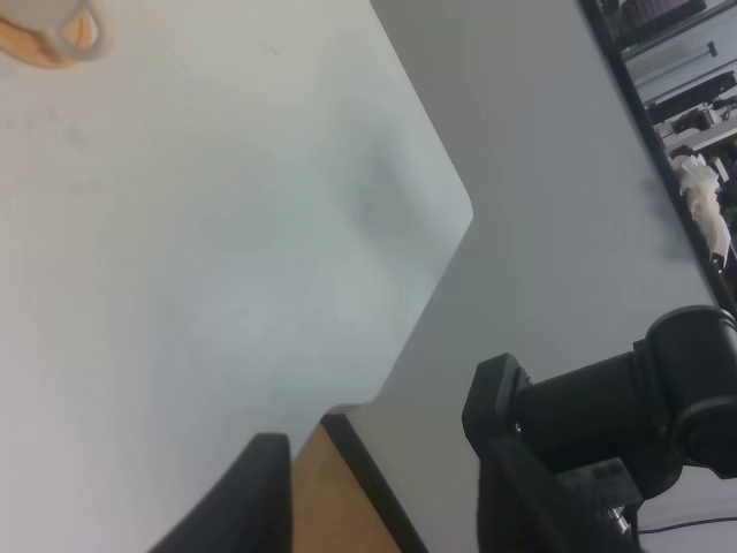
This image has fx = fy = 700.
In terms of distance from the camera, does the surface at (145, 108) exceed the surface at (209, 482)? True or false?
true

the depth at the surface at (314, 207)? Give it in cm.
It's 44.1 centimetres away.

the surface at (709, 425) further than 50 centimetres from cam
True or false?
false

From the camera's point of view, is the surface at (582, 144) more than 50 centimetres away? True or false?
true

Based on this photo, what's the distance between the surface at (582, 144) and the surface at (394, 205)? Give it in cm.
approx 52.3 centimetres

Where along the depth axis is the surface at (394, 205), counting from the camera? Give it in cm.
54.9 centimetres.

